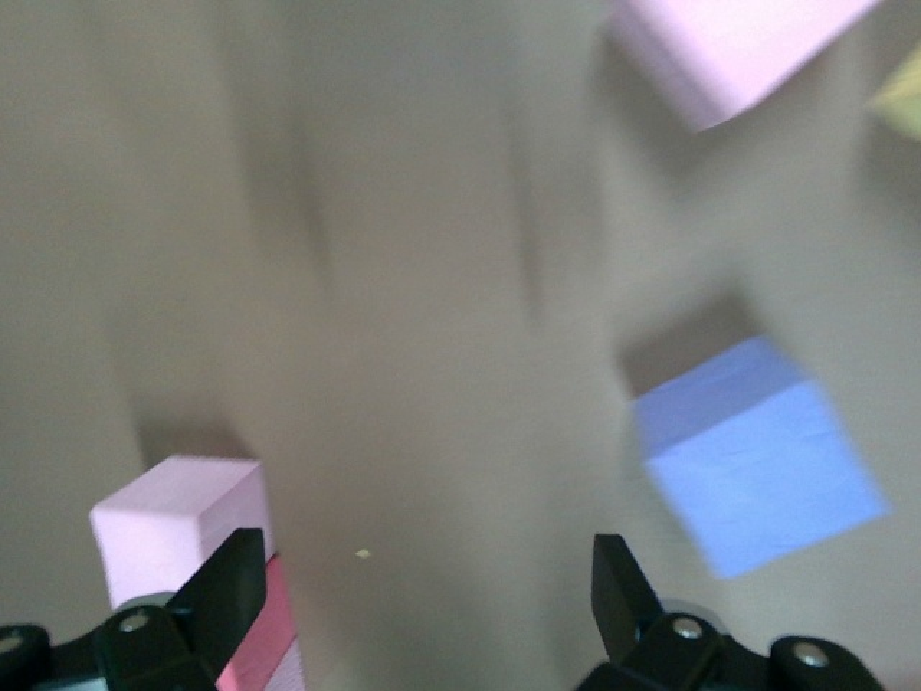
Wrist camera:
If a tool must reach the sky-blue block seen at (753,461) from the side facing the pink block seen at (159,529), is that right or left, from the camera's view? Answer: Left.
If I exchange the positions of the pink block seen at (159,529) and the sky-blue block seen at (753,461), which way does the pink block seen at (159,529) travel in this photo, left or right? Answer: Right.
